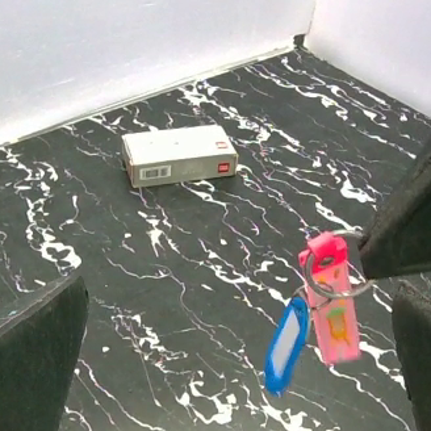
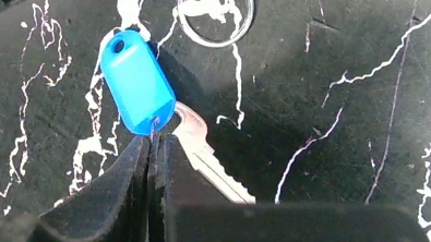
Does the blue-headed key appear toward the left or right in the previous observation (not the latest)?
right
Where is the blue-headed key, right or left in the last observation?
left
